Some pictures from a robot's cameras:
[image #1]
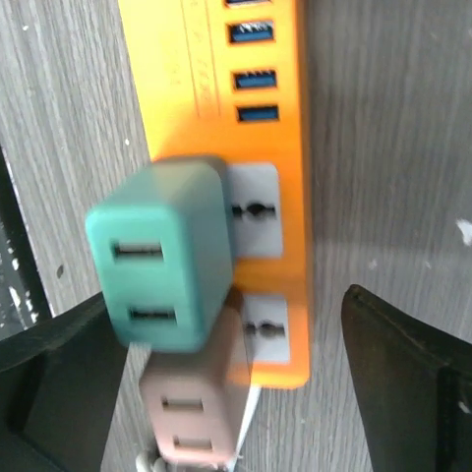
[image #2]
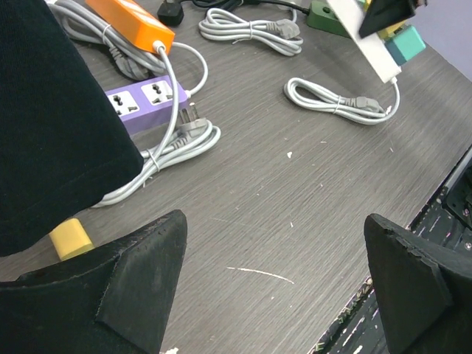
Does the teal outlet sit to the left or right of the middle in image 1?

left

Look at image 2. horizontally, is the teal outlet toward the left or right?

right

